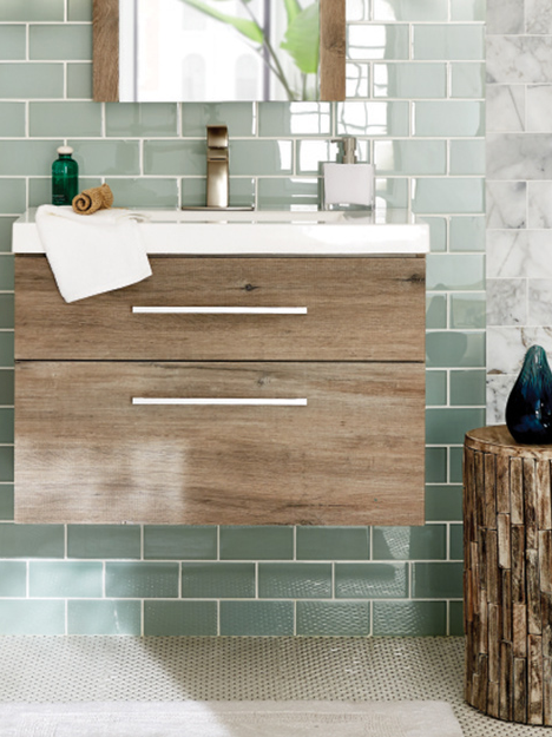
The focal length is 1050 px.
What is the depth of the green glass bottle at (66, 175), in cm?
271.5
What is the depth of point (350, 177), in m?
2.672
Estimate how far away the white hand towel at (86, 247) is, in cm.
231.2
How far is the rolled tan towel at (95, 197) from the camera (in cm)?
246.5
